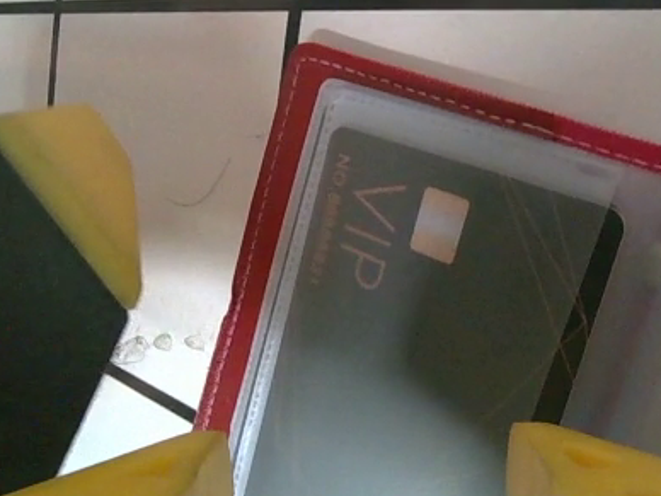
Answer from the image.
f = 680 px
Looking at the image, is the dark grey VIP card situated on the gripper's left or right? Right.
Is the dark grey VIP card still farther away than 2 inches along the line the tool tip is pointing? No.
